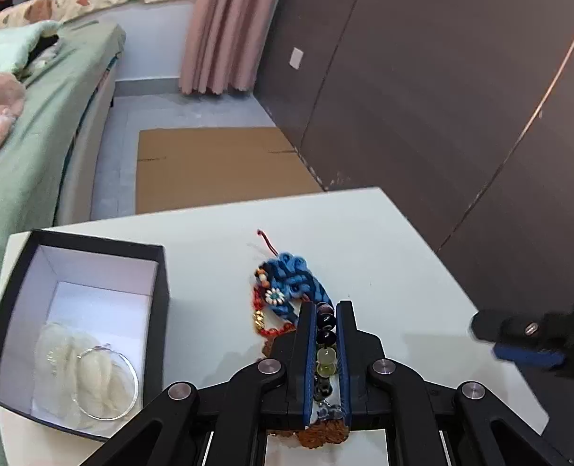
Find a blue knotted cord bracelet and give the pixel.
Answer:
(291, 281)

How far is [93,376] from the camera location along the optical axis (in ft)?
0.45

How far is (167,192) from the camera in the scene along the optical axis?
2.950 ft

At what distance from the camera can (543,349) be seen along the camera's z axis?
94 millimetres

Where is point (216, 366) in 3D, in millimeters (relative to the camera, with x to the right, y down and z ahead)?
(-49, 89, 177)

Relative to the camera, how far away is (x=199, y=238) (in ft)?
0.81

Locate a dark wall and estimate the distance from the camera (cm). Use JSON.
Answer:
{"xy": [464, 71], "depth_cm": 50.8}

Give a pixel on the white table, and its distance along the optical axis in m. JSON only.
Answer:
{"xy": [369, 246], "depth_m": 0.290}

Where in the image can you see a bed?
(14, 170)

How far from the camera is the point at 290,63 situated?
1189 millimetres

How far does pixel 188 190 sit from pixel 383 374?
3.106 ft

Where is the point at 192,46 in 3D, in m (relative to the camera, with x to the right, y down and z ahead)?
(-0.484, -0.887, 1.139)

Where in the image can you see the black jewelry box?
(159, 307)

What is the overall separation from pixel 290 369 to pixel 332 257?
194 mm

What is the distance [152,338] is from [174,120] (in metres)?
1.31

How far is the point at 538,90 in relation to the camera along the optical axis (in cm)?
36.0

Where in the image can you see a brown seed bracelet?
(324, 435)

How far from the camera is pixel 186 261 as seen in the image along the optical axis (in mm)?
229

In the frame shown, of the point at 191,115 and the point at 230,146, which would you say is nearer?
the point at 230,146

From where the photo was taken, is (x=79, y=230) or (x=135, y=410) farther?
(x=79, y=230)

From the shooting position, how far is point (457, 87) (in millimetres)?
535

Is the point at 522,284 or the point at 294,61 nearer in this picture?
the point at 522,284

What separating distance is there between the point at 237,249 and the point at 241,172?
85.0cm
